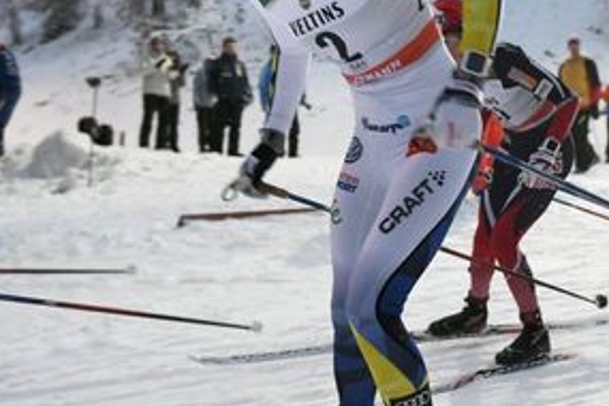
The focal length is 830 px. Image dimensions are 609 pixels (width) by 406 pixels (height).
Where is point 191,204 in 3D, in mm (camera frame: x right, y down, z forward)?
(-1519, -3, 12150)

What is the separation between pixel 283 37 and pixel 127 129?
98.8 ft

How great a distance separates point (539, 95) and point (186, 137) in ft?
84.0

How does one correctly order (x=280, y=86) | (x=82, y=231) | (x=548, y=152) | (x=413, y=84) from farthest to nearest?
(x=82, y=231)
(x=548, y=152)
(x=280, y=86)
(x=413, y=84)

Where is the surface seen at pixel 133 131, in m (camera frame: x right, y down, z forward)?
(-6.20, -2.73, 32.79)

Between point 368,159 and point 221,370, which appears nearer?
point 368,159

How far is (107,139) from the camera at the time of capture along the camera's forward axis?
63.8 ft

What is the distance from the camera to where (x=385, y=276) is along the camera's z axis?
300cm

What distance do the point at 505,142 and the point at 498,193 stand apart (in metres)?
0.41

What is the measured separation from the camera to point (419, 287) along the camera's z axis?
7868mm

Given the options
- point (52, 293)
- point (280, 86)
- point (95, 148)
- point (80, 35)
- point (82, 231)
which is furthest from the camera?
point (80, 35)

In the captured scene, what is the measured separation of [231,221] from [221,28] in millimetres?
25070

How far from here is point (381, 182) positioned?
10.6ft

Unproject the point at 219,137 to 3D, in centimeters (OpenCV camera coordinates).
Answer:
(-174, -140, 1825)

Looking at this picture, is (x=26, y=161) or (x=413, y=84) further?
(x=26, y=161)

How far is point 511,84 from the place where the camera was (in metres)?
5.07

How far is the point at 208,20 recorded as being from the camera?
33.3 m

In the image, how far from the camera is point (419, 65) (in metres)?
3.17

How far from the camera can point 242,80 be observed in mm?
16793

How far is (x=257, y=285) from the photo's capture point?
27.7ft

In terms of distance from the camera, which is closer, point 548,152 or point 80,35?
point 548,152

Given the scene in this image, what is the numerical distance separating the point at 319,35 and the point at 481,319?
10.3 ft

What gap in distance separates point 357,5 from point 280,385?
2741 millimetres
